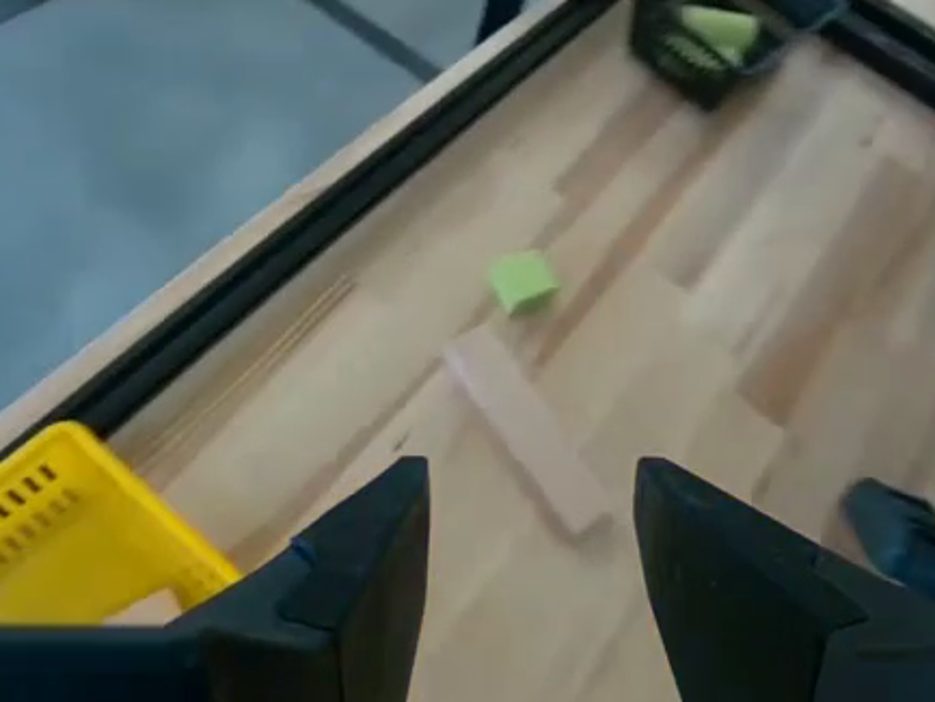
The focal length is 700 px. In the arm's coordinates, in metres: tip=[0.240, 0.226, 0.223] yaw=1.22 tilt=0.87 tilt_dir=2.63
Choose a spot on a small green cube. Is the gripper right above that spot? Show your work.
Small green cube: at (521, 275)
Where the gripper would land: (406, 668)
Error right in the image: about 0.056 m
Error up in the image: about 0.214 m
Image right, in the arm's axes = (cos(yaw), sin(yaw)) = (cos(1.22), sin(1.22)) = (0.344, 0.939)
Image up, in the arm's axes = (-sin(yaw), cos(yaw)) = (-0.939, 0.344)
Move = error right * image right + error up * image up = 0.056 * (0.344, 0.939) + 0.214 * (-0.939, 0.344) = (-0.182, 0.126) m
Goal = tip + move = (0.240, 0.226) + (-0.182, 0.126) = (0.058, 0.352) m
Distance to move = sqrt((-0.182)^2 + 0.126^2) = 0.221 m
Lined up (within 0.02 m)? 0.221 >= 0.02, so no
